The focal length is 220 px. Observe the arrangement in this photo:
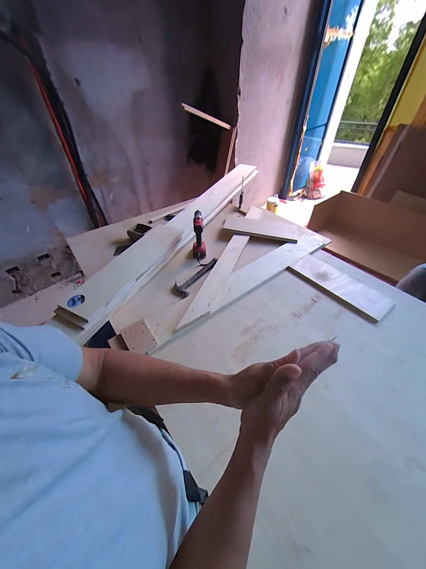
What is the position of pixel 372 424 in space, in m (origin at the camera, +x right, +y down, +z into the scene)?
(0.503, 0.441, 0.695)

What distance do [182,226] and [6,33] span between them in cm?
136.6

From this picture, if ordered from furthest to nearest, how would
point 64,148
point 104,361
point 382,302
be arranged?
point 64,148 > point 382,302 > point 104,361

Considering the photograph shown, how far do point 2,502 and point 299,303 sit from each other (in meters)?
1.02

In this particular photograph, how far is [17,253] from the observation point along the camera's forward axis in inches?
71.00

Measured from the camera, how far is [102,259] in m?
1.30

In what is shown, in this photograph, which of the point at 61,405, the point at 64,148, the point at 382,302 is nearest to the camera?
the point at 61,405

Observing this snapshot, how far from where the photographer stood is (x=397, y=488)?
0.57m

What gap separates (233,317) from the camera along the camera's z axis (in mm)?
958

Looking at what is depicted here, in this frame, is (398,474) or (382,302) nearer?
(398,474)

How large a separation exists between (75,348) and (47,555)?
0.23 metres

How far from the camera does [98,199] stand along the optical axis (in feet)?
6.89

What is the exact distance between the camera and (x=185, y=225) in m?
1.43

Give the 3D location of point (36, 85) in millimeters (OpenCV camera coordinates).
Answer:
(-1111, -1249, 1383)

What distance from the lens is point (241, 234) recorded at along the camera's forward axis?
1.39 metres

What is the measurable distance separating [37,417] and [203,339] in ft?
2.32

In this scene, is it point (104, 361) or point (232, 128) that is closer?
point (104, 361)

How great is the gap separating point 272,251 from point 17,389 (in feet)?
4.08

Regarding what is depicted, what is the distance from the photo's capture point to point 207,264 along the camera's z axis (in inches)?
48.25

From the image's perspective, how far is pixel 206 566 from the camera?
0.843ft

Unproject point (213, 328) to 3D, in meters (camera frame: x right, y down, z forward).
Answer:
(0.004, 0.184, 0.931)

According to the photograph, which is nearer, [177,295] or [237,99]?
[177,295]

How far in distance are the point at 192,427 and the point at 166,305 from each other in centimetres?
50.5
